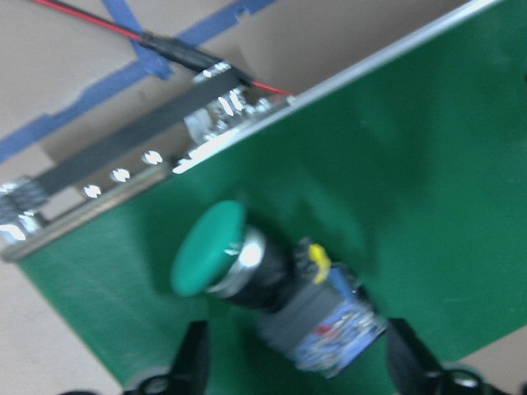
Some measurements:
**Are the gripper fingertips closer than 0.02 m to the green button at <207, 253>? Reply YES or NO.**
NO

